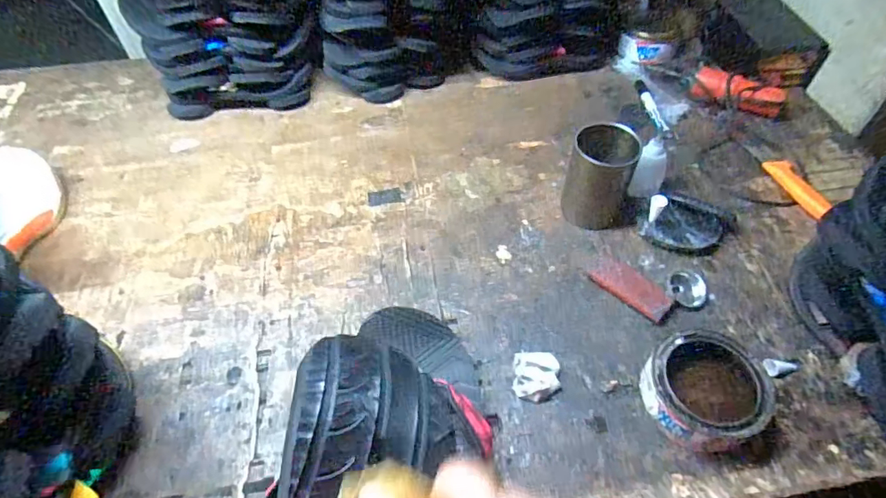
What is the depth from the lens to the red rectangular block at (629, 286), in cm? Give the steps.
Opposite edges: (593, 262), (668, 312)
Physical size across the view ≈ 10.4 cm
Size in the image = √((668 − 593)² + (312 − 262)²) = 90 px
Focal length ≈ 500 px
Depth = focal length × physical size ÷ size in the image = 500 × 10.4 ÷ 90 = 57.8 cm
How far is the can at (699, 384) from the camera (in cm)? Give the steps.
Opposite edges: (639, 390), (777, 391)
Physical size across the view ≈ 13.3 cm
Size in the image = √((777 − 639)² + (391 − 390)²) = 138 px
Depth = focal length × physical size ÷ size in the image = 500 × 13.3 ÷ 138 = 48.2 cm
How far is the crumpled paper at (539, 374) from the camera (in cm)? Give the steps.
Opposite edges: (537, 351), (537, 403)
Physical size across the view ≈ 5.2 cm
Size in the image = 403 − 351 = 52 px
Depth = focal length × physical size ÷ size in the image = 500 × 5.2 ÷ 52 = 50.0 cm
